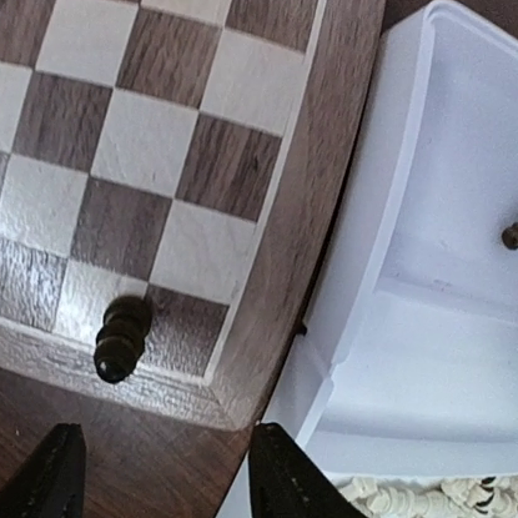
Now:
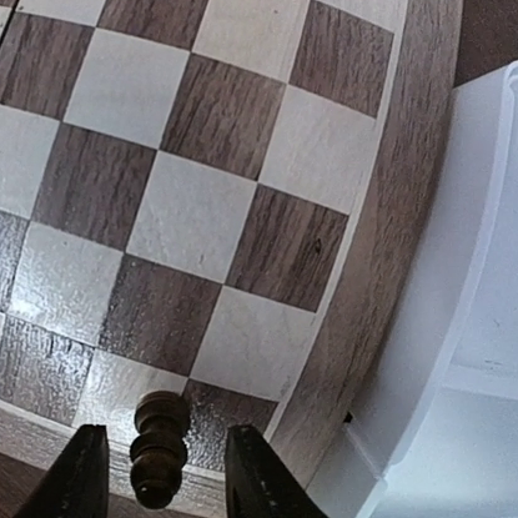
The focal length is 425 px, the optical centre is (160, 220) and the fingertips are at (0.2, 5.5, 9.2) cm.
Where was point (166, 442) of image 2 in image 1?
[125, 330]
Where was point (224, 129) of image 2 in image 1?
[168, 68]
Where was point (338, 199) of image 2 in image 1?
[272, 123]
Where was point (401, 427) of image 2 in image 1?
[341, 327]
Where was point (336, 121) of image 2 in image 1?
[268, 57]
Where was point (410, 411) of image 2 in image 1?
[348, 311]
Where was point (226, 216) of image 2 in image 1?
[173, 140]
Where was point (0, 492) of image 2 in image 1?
out of view
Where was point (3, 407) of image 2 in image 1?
out of view
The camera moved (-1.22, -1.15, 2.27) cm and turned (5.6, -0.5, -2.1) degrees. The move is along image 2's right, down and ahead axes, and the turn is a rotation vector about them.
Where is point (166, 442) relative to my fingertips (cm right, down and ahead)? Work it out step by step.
Same point in image 1: (125, 330)
Lens distortion: too large to triangulate
Depth by eye ≈ 9.5 cm
Right of the camera ≈ 0.2 cm
Down from the camera ≈ 5.5 cm
From the fingertips = (right, down, depth) - fingertips = (0.2, 5.5, 9.5) - (0.2, 5.5, 9.2) = (0.0, 0.0, 0.3) cm
Is that point where the fingertips would close? yes
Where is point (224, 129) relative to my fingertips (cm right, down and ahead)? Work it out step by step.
Same point in image 1: (168, 68)
Lens distortion: small
Corrected for the turn = (168, 68) rotated by (-5.6, 0.5, 2.1) degrees = (176, 114)
Parallax in x = 176 - 224 = -48 px
Pixels from centre = 176 - 160 = 16 px
Depth = (focal length × move right - pixels from centre × move ahead) / parallax = (425 × (-1.22) - 16 × 2.27) / (-48) = (-518.5 - 36.32) / (-48) = -554.82 / (-48) = 11.6 cm
Right of the camera = (x - centre x) × depth / focal length = (224 - 160) × 11.6 / 425 = 1.7 cm
Down from the camera = (y - centre y) × depth / focal length = (129 - 220) × 11.6 / 425 = -2.5 cm
From the fingertips = (right, down, depth) - fingertips = (1.7, -2.5, 11.6) - (0.2, 5.5, 9.2) = (1.5, -8.0, 2.4) cm
Is that point where the fingertips would close? no
